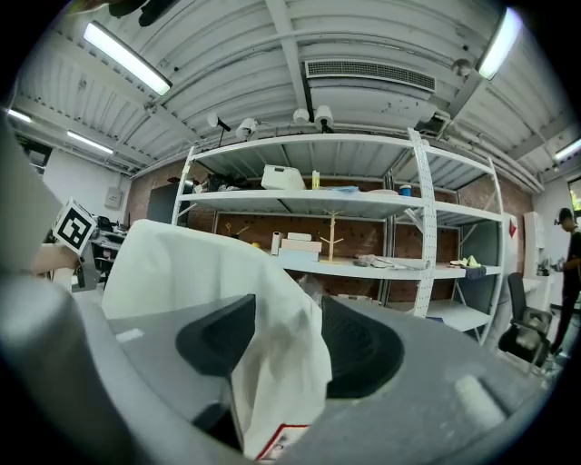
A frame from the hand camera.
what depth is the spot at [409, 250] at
112.1 cm

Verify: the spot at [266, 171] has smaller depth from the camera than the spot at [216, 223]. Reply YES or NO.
YES

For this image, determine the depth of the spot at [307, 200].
87.8 cm

